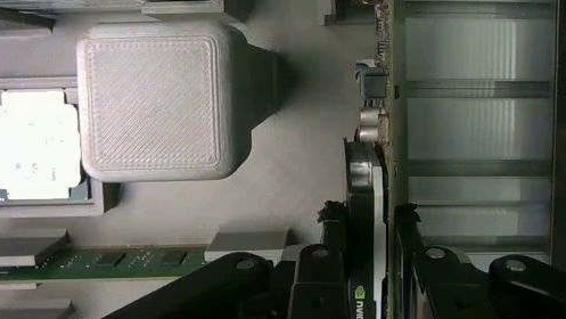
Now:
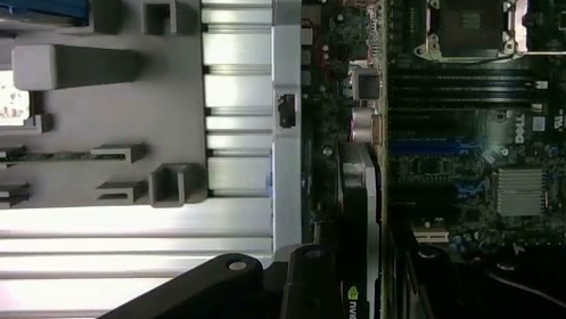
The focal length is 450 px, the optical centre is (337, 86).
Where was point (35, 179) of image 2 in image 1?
[87, 299]
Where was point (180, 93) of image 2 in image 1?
hidden
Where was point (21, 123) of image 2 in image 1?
[64, 194]
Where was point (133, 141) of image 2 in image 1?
[273, 225]
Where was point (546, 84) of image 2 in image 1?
out of view
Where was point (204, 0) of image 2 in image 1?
out of view
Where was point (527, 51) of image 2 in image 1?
out of view
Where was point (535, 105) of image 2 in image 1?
out of view
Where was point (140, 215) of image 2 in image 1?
out of view
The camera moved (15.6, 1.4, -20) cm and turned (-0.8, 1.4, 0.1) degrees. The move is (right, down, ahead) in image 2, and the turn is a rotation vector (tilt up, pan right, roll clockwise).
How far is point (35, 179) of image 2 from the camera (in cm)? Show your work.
Same point in image 1: (87, 299)
Lens distortion: small
Corrected for the turn = (87, 299) rotated by (0.8, -1.4, -0.1) degrees = (74, 295)
Disparity in y = 295 - 179 = 116 px
Pixels from centre = 295 - 86 = 209 px
Depth = (focal length * move down - pixels from centre * move ahead) / disparity = (450 * 1.4 - 209 * (-20)) / 116 = (630 - (-4180)) / 116 = 4810 / 116 = 41.5 cm
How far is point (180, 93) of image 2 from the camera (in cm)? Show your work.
Same point in image 1: hidden, so can't triangulate
Depth by eye ~ 42.2 cm
